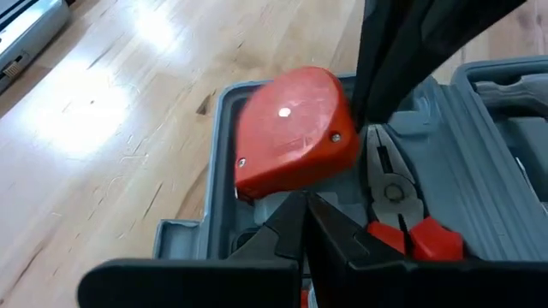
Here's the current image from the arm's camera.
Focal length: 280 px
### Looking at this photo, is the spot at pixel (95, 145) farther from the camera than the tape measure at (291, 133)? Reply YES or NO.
YES

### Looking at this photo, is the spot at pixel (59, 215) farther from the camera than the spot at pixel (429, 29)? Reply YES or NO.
YES

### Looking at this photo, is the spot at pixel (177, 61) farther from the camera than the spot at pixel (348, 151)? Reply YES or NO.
YES

